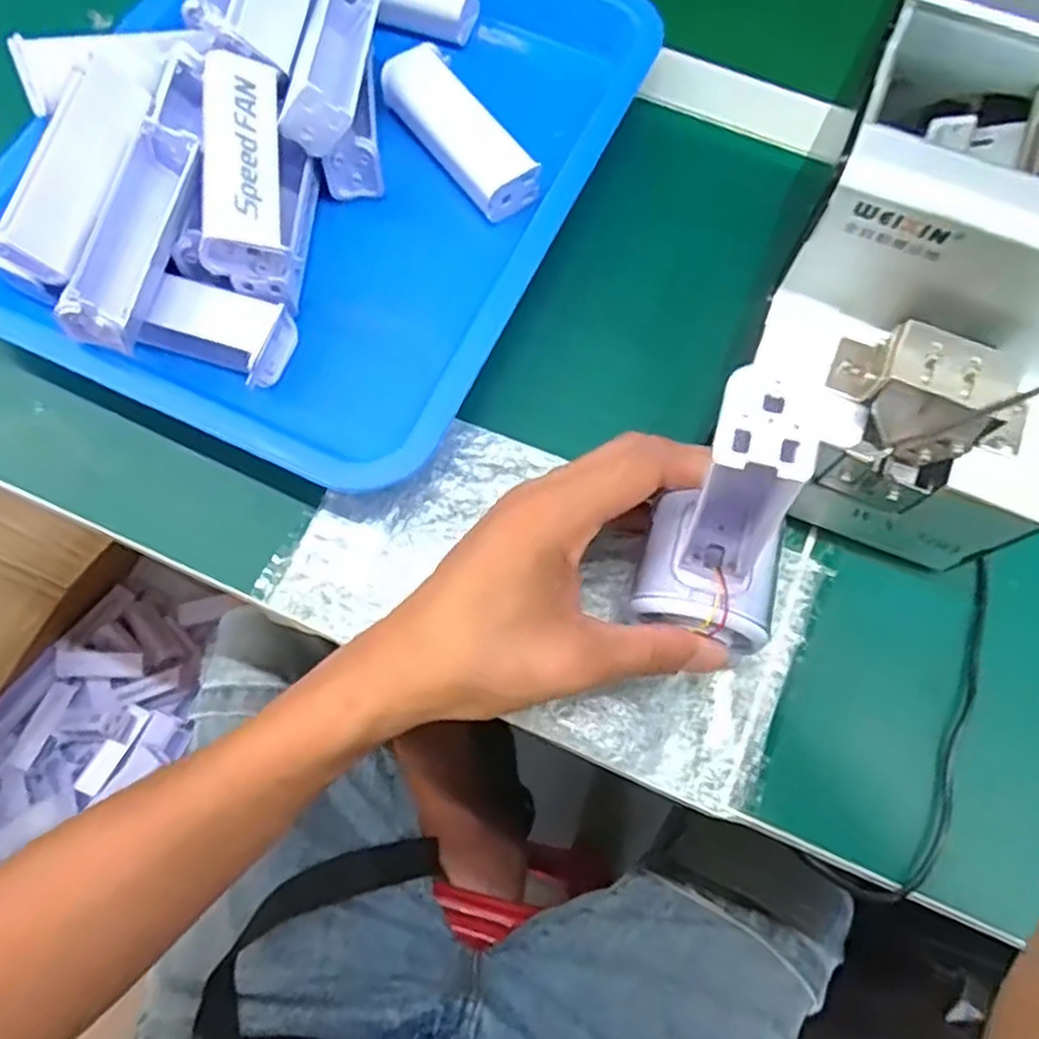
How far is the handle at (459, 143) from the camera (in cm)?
40.1
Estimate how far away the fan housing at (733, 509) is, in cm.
25.9
